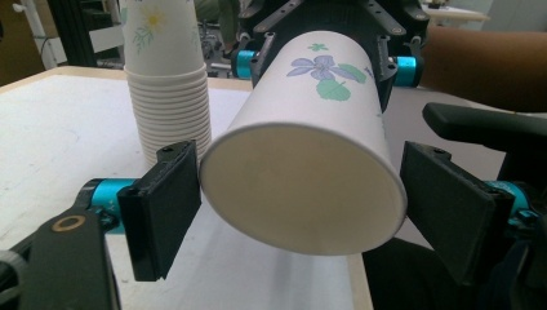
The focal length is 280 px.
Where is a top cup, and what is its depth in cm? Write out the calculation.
Location: (161, 48)
Edges: (124, 38), (199, 38)
Apparent size = 199 - 124 = 75 px
True size: about 5.9 cm
Depth = focal length * true size / apparent size = 280 * 5.9 / 75 = 22.0 cm
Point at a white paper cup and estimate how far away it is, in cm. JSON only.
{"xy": [302, 184], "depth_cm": 9.7}
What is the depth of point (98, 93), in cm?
45.9
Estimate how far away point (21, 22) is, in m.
1.943
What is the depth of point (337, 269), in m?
0.206
